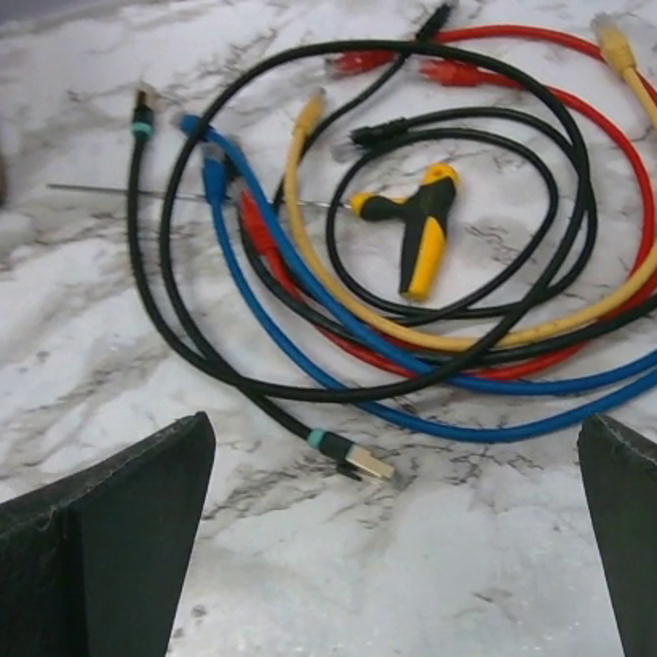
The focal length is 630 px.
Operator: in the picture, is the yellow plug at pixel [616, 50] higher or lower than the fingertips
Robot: higher
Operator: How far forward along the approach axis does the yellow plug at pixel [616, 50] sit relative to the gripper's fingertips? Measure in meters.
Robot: 0.27
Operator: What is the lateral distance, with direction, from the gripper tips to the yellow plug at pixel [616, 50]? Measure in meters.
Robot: right by 0.12
